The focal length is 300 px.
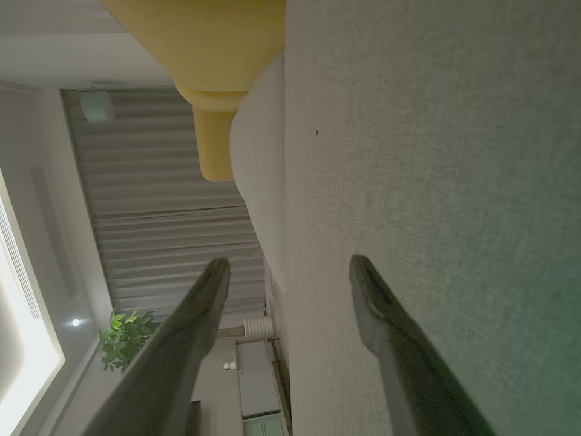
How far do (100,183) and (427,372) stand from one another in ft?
13.542

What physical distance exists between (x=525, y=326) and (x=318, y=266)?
168mm

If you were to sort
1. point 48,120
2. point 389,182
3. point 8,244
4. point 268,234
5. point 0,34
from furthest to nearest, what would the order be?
point 48,120, point 8,244, point 0,34, point 268,234, point 389,182

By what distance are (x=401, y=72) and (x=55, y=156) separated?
414.3cm

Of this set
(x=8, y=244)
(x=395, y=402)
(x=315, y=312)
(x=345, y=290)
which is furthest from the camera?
(x=8, y=244)

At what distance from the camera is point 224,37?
62.2 centimetres

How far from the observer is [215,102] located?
66.91 inches

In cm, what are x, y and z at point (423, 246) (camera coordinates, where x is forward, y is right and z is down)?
(12.8, 5.7, 1.2)

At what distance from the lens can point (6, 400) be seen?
7.422 feet

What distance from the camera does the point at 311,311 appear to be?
27.4 cm

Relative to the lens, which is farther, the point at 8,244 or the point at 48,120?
the point at 48,120

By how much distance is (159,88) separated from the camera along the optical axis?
132.89 inches

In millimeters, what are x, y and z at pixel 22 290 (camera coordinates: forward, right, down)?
(2649, -2525, 680)

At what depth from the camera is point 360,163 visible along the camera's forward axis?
6.86 inches

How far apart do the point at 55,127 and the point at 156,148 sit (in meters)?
1.036

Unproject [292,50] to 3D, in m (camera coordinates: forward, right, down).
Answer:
(0.315, 0.002, -0.169)

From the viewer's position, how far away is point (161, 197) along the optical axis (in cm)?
366.1

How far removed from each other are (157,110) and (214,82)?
2617 mm

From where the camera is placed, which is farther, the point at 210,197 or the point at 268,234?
the point at 210,197

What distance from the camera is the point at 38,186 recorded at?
3089mm

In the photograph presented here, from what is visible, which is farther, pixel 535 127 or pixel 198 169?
pixel 198 169

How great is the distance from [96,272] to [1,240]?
4.144 ft

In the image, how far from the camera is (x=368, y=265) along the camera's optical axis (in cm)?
9.7
